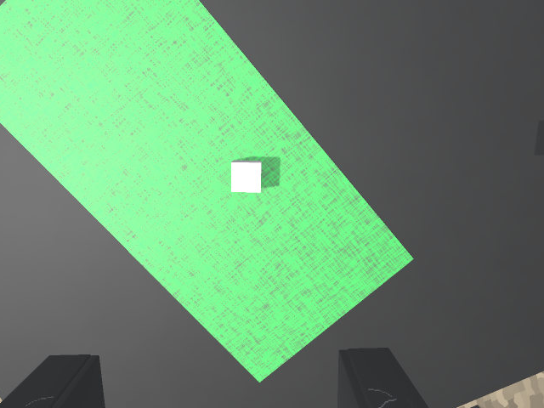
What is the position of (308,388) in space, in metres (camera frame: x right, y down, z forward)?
(0.043, 0.222, 0.451)

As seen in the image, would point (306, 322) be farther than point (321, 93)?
Yes

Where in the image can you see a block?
[246,176]

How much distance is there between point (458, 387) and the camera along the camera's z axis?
18.09 inches

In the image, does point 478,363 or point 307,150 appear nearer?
point 307,150

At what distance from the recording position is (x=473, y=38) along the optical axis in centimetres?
38.4

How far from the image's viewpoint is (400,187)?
16.14 inches

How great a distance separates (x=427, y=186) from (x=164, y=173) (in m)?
0.286

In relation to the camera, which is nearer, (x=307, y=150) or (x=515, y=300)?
(x=307, y=150)

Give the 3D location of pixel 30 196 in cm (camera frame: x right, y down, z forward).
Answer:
(-25.8, -0.8, 39.5)

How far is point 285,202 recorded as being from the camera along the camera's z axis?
407 millimetres

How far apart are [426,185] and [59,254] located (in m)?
0.410

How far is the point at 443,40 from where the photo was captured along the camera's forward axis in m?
0.383

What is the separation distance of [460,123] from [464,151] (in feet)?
0.100

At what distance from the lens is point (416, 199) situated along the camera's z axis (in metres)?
0.413

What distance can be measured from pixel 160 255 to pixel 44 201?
13.4 cm

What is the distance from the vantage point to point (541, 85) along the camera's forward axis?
39.6cm

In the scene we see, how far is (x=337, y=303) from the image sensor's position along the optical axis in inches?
16.98
